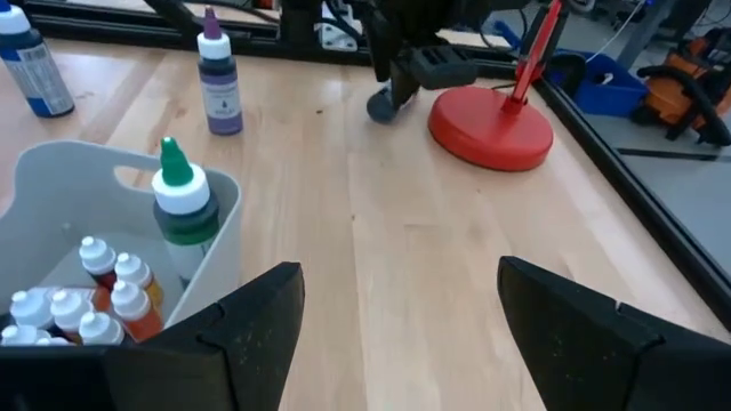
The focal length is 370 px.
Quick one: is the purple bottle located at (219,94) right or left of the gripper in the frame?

Left.

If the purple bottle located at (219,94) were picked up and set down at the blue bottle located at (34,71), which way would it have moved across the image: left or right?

Left.

